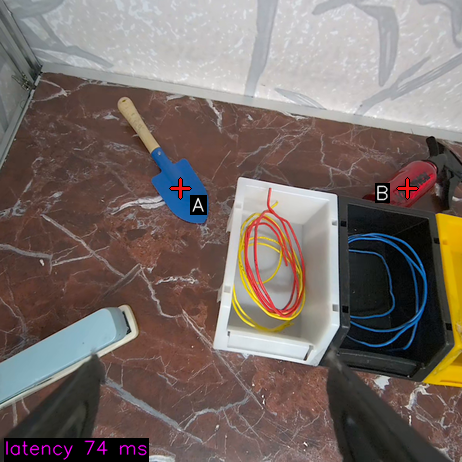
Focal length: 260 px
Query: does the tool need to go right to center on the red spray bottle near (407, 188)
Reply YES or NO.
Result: YES
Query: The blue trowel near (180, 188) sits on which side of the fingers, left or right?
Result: left
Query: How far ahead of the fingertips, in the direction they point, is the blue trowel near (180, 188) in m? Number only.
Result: 0.300
